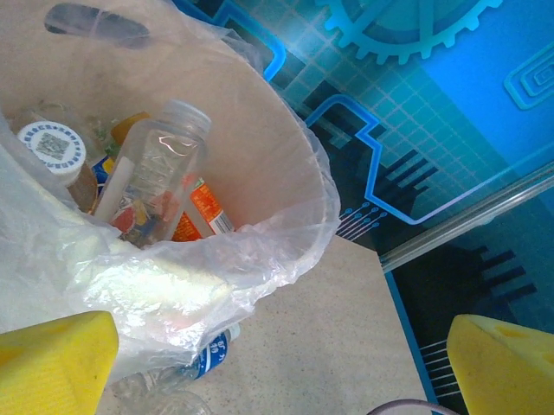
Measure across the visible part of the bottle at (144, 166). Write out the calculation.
Real size ≈ 5.2 cm
Edge pixels: (119, 155), (191, 187)
Size in pixels = √((191 − 119)² + (187 − 155)²) = 79 px
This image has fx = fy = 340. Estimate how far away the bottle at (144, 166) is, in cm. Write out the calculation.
Depth = focal length × real size / size in pixels = 340 × 5.2 / 79 = 22.4 cm
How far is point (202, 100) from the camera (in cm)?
36.4
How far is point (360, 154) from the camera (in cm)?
67.5
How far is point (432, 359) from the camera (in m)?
0.837
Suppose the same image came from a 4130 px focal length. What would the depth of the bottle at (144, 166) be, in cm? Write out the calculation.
Depth = focal length × real size / size in pixels = 4130 × 5.2 / 79 = 271.8 cm
